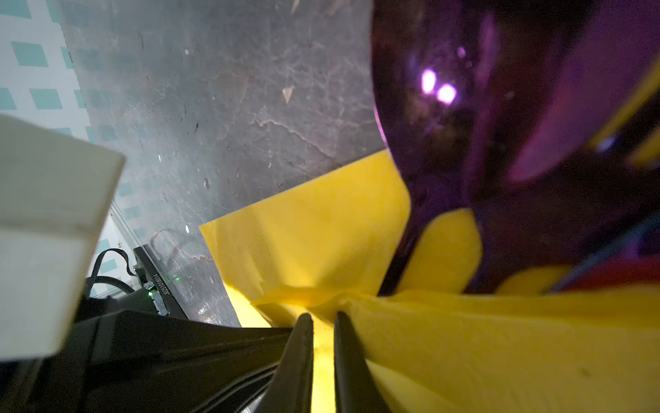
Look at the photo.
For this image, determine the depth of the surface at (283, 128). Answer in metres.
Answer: roughly 0.088 metres
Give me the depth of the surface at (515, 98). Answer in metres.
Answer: roughly 0.044 metres
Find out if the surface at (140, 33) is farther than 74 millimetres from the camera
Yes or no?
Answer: yes
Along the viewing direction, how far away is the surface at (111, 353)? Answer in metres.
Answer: roughly 0.079 metres
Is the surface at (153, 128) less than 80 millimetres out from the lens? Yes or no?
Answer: no
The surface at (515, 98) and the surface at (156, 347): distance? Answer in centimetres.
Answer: roughly 13.0 centimetres
